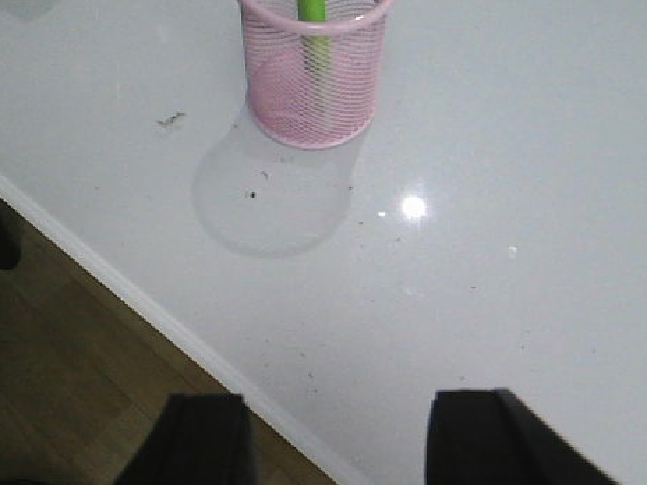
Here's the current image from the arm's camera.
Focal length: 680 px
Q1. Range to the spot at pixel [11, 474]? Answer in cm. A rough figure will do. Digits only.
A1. 104

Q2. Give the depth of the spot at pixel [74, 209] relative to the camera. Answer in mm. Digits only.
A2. 389

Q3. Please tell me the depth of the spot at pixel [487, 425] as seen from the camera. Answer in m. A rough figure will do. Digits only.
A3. 0.10

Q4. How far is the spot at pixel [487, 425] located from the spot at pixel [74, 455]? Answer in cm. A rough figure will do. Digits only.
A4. 108

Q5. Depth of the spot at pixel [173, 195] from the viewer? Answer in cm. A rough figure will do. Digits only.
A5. 40

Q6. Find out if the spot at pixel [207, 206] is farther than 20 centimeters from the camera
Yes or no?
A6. Yes

